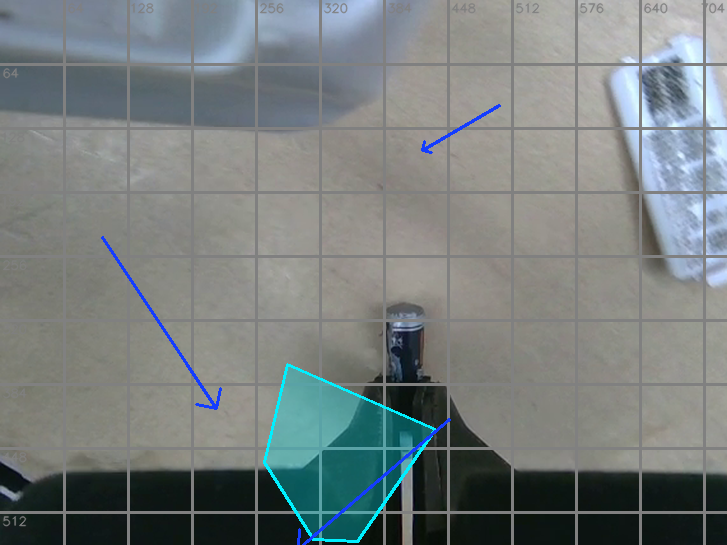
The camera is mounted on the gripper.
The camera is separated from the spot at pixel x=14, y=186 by 14.4 centimetres.
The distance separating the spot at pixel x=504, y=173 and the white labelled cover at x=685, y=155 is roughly 4.5 centimetres.
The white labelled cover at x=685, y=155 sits 13.0 centimetres from the camera.
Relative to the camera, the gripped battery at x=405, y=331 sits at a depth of 13.9 centimetres.
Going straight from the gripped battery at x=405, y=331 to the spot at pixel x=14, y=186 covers 10.2 centimetres.
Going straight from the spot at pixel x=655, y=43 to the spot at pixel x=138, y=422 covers 17.0 centimetres.
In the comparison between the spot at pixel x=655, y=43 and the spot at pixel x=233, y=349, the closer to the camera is the spot at pixel x=655, y=43.
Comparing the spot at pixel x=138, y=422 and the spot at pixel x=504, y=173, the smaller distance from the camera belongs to the spot at pixel x=504, y=173.
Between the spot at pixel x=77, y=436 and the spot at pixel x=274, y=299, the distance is 7.3 centimetres.
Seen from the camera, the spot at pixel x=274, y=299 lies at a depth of 15.0 centimetres.
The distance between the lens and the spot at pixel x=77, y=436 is 16.6 centimetres.
